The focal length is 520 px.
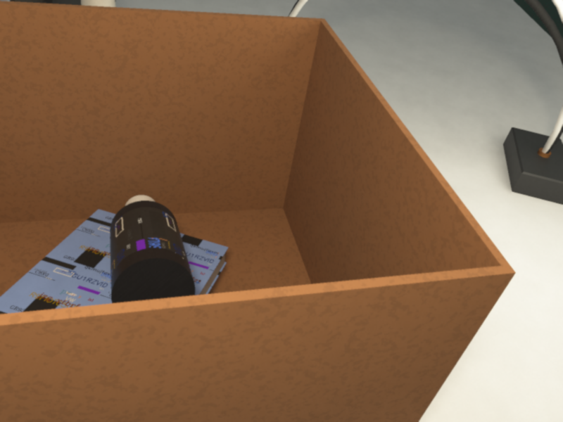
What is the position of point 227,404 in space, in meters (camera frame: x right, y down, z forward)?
(-0.027, 0.097, 0.264)

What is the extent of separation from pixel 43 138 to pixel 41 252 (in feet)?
0.355

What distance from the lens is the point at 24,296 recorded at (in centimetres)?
39.7

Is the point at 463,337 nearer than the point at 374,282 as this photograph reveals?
No

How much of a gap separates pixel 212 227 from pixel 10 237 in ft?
0.639

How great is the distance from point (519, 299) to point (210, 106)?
0.372 metres

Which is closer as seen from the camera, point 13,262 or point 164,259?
point 164,259

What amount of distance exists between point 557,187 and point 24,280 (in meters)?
0.622

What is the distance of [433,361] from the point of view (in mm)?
289

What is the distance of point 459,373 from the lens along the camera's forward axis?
467 millimetres

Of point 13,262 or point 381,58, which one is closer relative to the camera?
point 13,262

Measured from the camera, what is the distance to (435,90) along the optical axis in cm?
89.7

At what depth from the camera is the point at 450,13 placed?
1222 millimetres

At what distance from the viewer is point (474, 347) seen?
19.34 inches

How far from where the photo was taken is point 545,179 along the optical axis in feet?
2.210

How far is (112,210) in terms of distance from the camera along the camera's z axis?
539mm

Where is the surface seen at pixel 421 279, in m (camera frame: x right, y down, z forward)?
(0.063, 0.031, 0.236)
